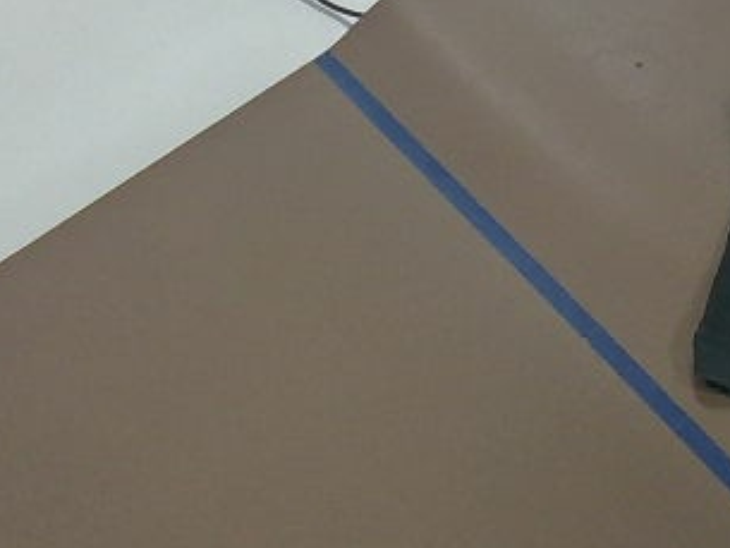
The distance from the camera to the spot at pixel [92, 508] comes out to 493 mm.
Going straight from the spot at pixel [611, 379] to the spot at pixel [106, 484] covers 225 mm.
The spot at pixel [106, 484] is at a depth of 496 mm.
